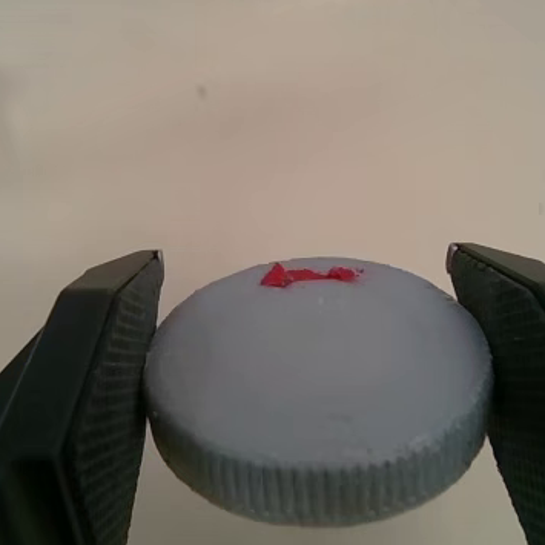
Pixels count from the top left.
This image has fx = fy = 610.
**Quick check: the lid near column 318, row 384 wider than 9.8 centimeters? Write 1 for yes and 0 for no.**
0

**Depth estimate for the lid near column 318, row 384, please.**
7.4 centimeters.

